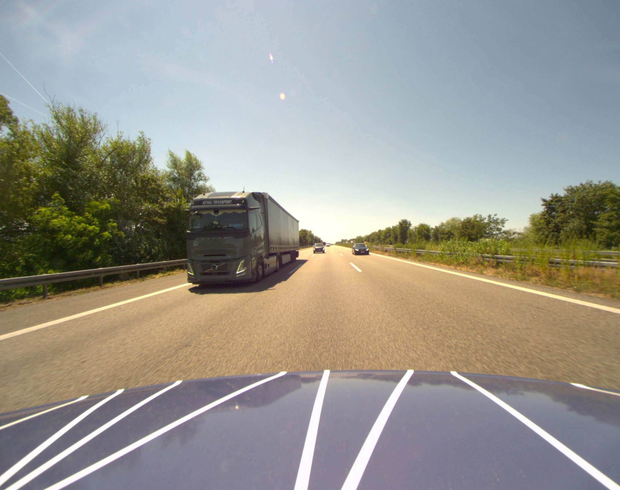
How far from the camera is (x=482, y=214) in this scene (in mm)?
60203

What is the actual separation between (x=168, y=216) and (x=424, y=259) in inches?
795

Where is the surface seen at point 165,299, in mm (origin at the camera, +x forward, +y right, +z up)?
(8429, -4691, -1790)

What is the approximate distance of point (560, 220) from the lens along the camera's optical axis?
2951 cm

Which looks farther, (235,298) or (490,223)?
(490,223)

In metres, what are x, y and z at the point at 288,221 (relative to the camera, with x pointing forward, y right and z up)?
(18.81, -1.51, 1.73)

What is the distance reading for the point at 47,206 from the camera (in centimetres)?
1262

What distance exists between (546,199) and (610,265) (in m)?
35.6

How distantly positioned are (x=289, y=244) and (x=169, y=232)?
1065 centimetres

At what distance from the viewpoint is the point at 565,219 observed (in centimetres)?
2922

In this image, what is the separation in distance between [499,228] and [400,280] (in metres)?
49.8

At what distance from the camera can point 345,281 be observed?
413 inches

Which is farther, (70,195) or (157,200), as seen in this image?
(157,200)

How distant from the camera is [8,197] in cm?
1058

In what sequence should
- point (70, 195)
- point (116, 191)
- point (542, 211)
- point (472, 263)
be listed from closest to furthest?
point (472, 263) → point (70, 195) → point (116, 191) → point (542, 211)

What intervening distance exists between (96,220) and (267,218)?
29.2ft

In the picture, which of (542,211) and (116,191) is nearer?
(116,191)

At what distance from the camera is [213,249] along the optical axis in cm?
926

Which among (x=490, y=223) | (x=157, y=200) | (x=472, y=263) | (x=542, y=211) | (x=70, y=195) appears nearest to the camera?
(x=472, y=263)

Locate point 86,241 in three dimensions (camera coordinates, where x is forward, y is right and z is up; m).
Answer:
(11.70, -9.84, 0.17)

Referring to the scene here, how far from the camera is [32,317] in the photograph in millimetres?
6941

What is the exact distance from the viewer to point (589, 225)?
87.9ft

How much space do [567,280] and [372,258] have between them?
16.2 m
